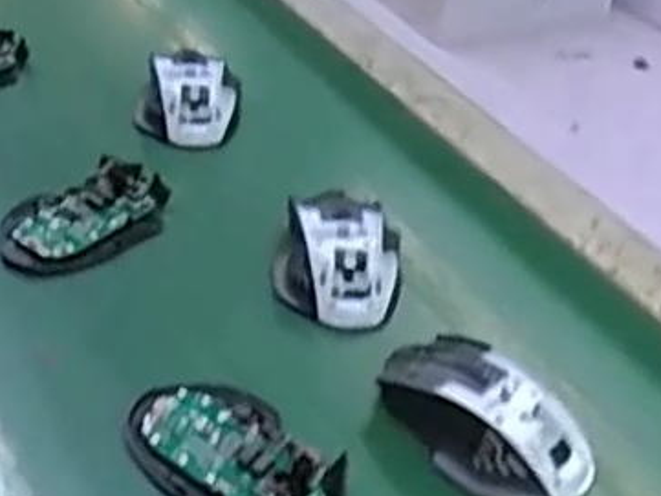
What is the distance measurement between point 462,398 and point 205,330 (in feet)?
0.50

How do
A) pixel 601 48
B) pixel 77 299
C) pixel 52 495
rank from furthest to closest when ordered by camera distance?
pixel 601 48 > pixel 77 299 > pixel 52 495

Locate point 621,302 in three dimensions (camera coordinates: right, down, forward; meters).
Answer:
(0.174, 0.033, 0.697)

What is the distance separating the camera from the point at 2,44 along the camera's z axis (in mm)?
848

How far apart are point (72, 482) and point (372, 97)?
1.404 feet

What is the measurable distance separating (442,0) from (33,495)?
57.7 cm

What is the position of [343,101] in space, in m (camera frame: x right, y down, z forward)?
(0.009, -0.110, 0.853)

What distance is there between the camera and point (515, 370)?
0.59m

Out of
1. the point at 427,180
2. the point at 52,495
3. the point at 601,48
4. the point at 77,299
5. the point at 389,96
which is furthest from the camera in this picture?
the point at 601,48

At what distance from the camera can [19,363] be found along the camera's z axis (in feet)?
1.97

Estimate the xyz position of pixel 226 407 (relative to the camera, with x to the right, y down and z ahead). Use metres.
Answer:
(-0.053, 0.081, 0.578)

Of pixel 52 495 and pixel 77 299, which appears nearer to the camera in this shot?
pixel 52 495

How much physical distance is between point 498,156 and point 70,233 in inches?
12.45

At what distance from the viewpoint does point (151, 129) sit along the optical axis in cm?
79.4

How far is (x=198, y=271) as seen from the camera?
0.67m

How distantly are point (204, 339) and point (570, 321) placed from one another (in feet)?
0.71

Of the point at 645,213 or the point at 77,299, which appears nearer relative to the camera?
the point at 77,299

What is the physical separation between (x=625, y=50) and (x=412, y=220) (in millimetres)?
344

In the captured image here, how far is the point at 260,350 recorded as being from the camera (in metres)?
0.63

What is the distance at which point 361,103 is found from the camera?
2.797ft

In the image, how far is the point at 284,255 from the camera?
68.3 centimetres

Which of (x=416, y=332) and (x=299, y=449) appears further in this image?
(x=416, y=332)

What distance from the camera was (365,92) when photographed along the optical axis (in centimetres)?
87.1
